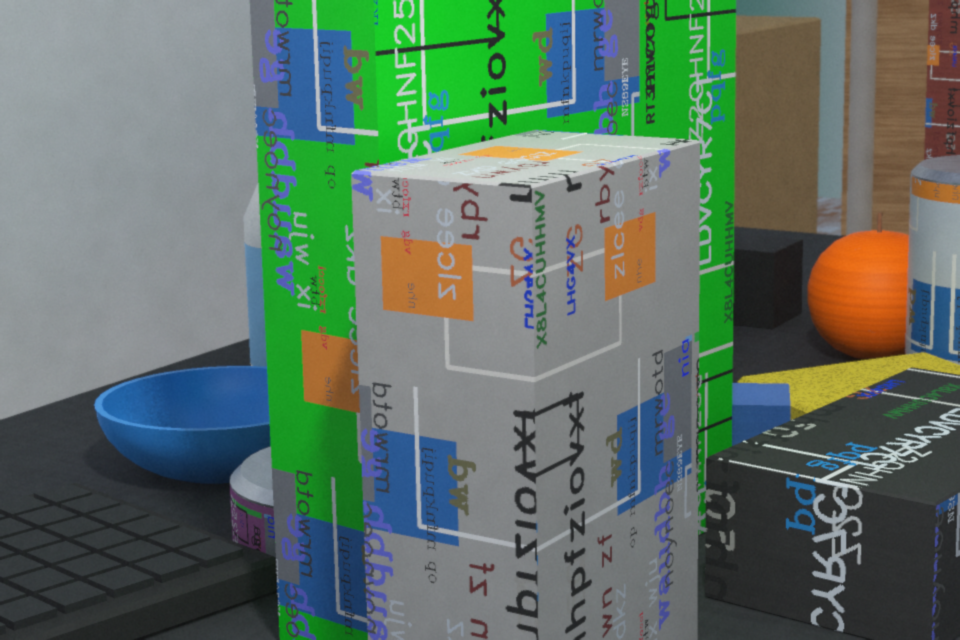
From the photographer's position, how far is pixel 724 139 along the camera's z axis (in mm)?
698

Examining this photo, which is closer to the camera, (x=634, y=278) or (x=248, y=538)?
(x=634, y=278)

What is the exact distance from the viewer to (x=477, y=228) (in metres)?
0.504

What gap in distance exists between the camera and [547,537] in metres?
0.518

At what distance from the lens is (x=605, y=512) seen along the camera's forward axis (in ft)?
1.788

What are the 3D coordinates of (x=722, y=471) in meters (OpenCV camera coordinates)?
(0.082, 0.051, 0.644)

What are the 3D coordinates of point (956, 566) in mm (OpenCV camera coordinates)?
(154, 80, 612)

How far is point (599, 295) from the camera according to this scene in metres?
0.528

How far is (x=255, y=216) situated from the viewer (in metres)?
0.907

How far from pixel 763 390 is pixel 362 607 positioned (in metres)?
0.258

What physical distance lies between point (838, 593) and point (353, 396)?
175 mm

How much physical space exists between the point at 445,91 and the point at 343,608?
167 millimetres

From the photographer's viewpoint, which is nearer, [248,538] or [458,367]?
[458,367]

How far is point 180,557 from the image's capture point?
66.0 cm

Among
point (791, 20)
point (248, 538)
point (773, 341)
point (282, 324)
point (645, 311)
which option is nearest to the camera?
point (645, 311)

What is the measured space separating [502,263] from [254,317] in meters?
0.435

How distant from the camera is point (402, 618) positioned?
545mm
